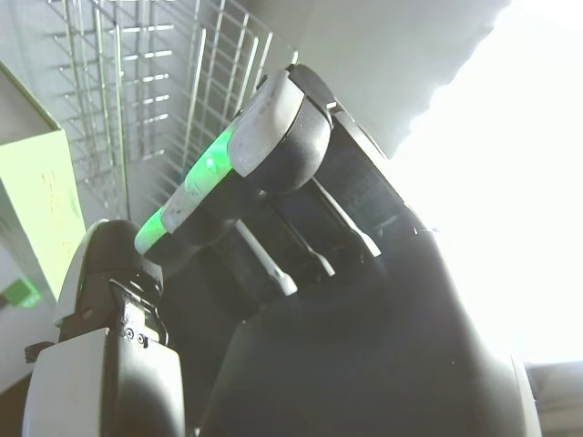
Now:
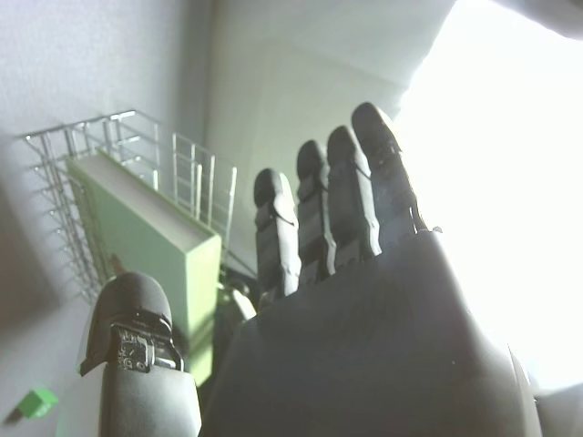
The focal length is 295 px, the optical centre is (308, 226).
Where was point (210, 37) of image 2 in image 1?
out of view
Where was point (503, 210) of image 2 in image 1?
[561, 176]
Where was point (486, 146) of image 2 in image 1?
[572, 97]
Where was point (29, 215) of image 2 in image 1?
[34, 65]
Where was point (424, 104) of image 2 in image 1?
[520, 29]
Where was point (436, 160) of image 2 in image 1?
[511, 103]
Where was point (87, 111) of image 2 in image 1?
out of view
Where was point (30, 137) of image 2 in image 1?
out of view
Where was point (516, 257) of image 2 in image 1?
[554, 229]
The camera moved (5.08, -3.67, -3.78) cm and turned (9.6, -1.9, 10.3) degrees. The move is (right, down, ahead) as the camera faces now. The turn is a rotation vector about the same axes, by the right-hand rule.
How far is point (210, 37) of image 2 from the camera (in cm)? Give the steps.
In image 1: out of view, so can't triangulate
Depth by eye ≈ 36.9 cm
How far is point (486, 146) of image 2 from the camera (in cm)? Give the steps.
In image 1: (572, 97)
Lens distortion: too large to triangulate
Depth by eye ≈ 36.2 cm
